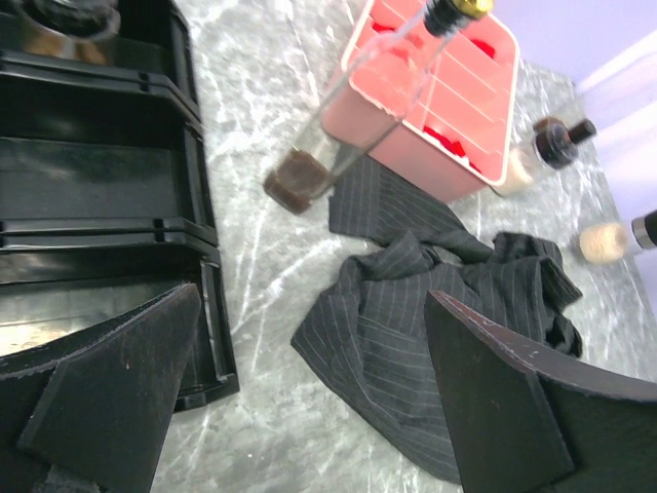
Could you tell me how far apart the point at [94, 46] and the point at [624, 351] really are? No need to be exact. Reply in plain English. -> The 3D distance between the point at [94, 46] and the point at [624, 351] comes to 79 cm.
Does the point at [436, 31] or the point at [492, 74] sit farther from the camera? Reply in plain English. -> When the point at [436, 31] and the point at [492, 74] are compared by camera distance, the farther is the point at [492, 74].
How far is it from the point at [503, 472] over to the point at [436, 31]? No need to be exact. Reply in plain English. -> The real-world distance between the point at [503, 472] and the point at [436, 31] is approximately 23 cm.
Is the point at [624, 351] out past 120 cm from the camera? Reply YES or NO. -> NO.
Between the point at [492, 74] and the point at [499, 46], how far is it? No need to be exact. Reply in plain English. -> The straight-line distance between the point at [499, 46] and the point at [492, 74] is 6 cm.
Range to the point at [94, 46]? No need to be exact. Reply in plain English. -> Along the camera's viewing axis, the point at [94, 46] is 30 cm out.
